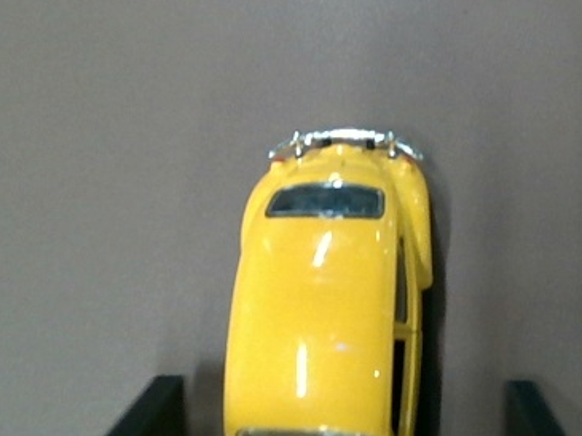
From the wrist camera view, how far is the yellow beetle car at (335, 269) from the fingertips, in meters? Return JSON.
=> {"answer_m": 0.054}
